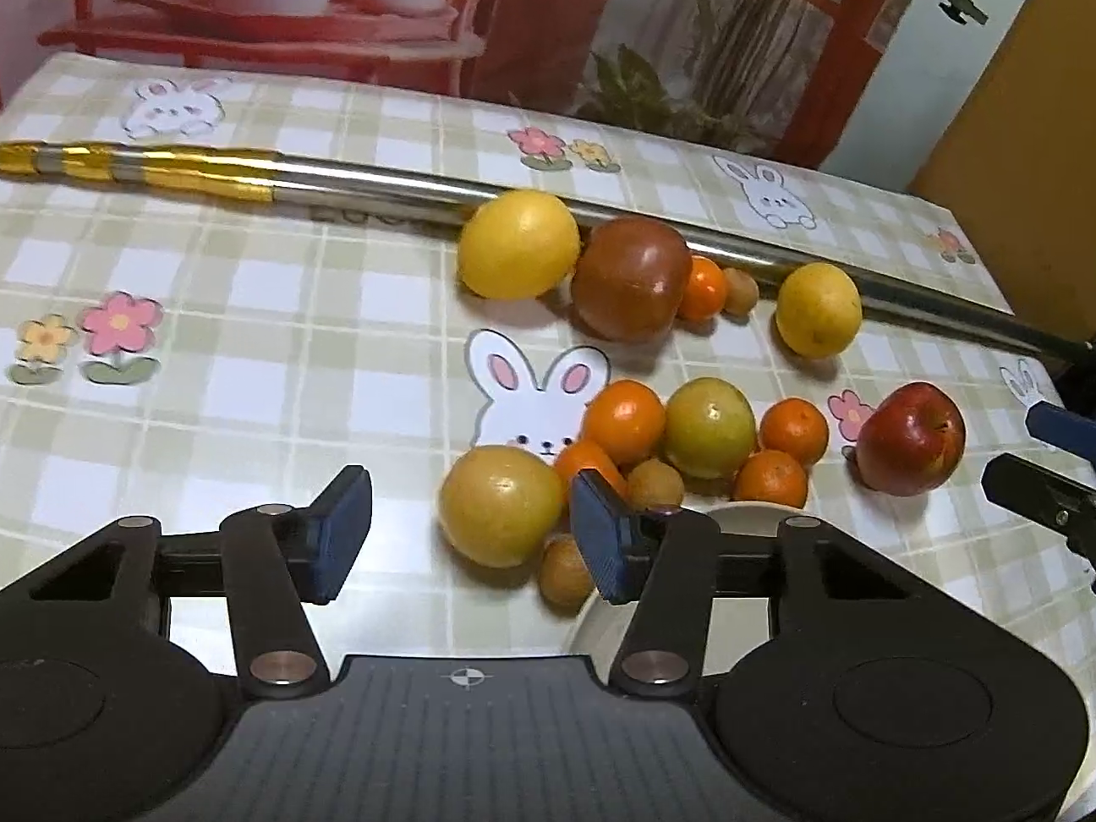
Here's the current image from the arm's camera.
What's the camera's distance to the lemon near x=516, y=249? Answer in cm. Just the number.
29.2

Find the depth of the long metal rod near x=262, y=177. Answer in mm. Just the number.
319

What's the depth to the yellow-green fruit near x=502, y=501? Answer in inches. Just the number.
8.4

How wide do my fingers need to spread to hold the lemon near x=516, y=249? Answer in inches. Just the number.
2.3

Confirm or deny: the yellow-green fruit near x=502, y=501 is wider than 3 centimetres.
yes

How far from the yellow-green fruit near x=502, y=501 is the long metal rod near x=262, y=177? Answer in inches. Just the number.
8.4

